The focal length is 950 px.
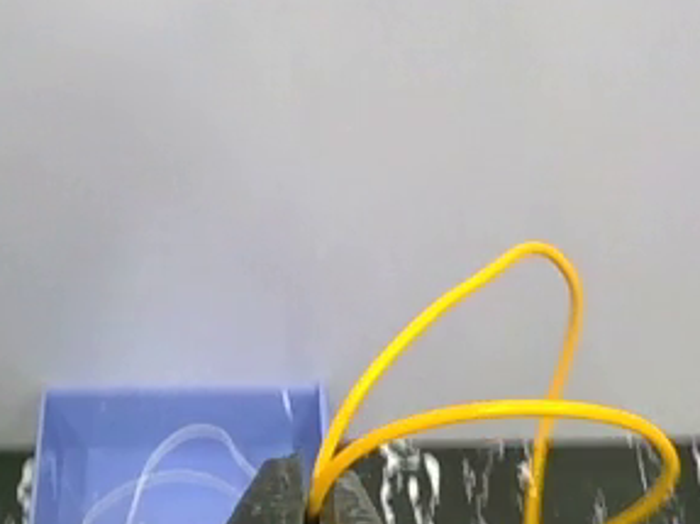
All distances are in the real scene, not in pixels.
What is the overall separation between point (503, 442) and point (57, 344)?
30.1 centimetres

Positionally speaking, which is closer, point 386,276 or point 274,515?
point 274,515

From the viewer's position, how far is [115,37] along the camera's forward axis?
1.222 ft

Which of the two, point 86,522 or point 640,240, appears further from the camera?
point 86,522

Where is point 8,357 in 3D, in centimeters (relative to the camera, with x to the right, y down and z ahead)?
(-19.1, 5.3, 52.5)

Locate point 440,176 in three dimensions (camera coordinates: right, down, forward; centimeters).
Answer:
(4.1, -3.8, 44.3)

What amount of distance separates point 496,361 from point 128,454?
0.238 m

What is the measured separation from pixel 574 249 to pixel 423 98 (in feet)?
0.438

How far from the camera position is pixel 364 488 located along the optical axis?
607 mm

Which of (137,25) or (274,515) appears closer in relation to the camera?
(274,515)

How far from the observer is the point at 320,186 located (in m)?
0.443

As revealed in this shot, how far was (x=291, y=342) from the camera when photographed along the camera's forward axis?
53.5 cm

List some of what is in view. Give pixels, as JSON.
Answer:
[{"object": "yellow cable", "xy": [525, 403]}]

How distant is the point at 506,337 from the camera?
0.548 meters

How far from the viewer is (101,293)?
489 millimetres

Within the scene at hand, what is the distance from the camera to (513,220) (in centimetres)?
47.1

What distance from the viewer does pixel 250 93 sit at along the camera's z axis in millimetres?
398

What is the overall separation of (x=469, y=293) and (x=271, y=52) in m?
0.189
